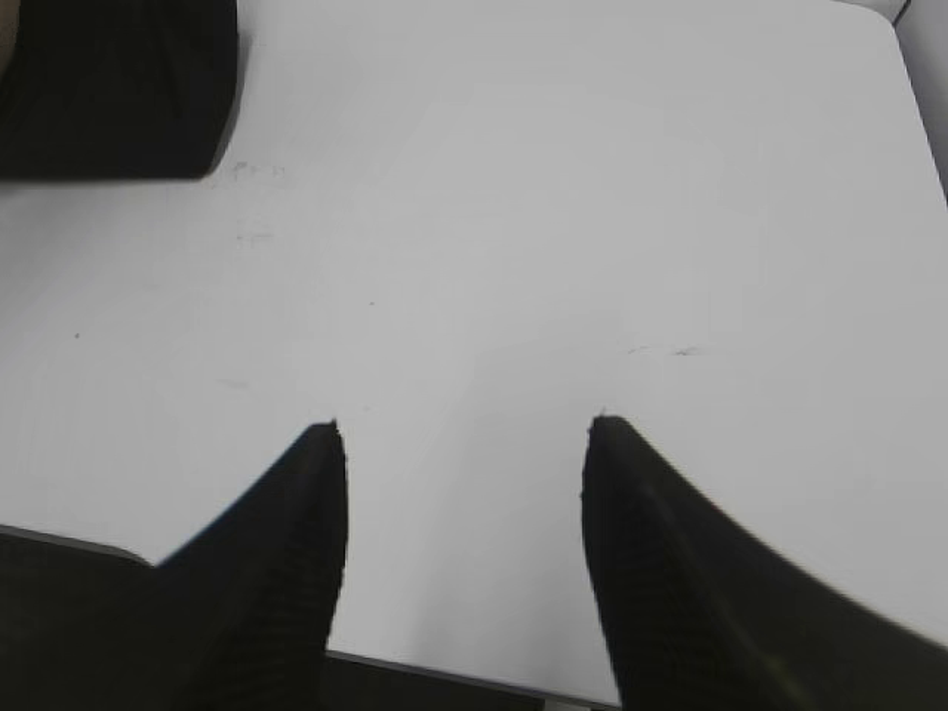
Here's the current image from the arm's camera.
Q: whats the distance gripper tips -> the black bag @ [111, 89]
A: 14.4 in from the fingertips.
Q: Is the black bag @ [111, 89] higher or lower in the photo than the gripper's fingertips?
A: In the photo, the black bag @ [111, 89] appears higher than the gripper's fingertips.
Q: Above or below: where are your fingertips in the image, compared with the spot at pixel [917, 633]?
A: The fingertips appear above the spot at pixel [917, 633] in the image.
